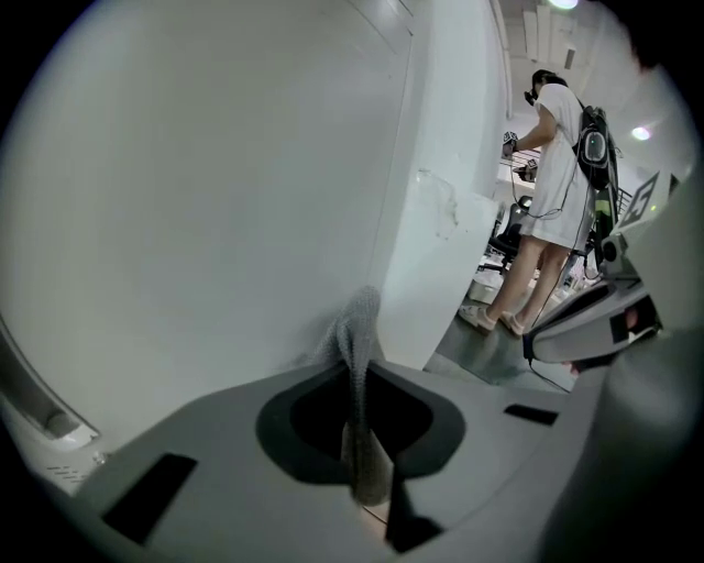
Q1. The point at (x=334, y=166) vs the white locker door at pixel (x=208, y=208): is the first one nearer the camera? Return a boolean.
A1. False

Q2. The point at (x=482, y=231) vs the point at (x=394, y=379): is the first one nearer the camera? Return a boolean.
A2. False

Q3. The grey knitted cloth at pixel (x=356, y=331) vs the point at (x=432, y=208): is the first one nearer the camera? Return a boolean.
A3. True

